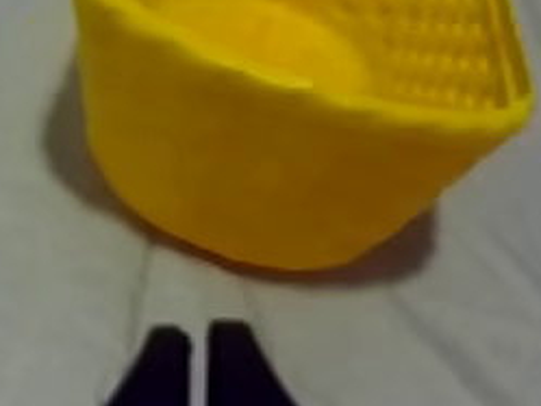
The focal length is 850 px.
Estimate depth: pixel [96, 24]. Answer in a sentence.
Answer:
Its depth is about 27.7 centimeters.
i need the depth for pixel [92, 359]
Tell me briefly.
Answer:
Somewhere near 30.0 centimeters.
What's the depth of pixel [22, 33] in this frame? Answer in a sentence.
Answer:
It's about 40.3 centimeters away.
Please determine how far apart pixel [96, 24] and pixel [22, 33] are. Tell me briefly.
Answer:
Around 14.3 centimeters.
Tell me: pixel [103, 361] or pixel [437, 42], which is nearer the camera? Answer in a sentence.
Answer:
It looks like pixel [103, 361] is nearer.
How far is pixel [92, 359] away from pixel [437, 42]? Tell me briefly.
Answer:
Close to 23.5 centimeters.
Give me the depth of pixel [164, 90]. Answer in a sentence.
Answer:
The camera is 28.1 centimeters from pixel [164, 90].
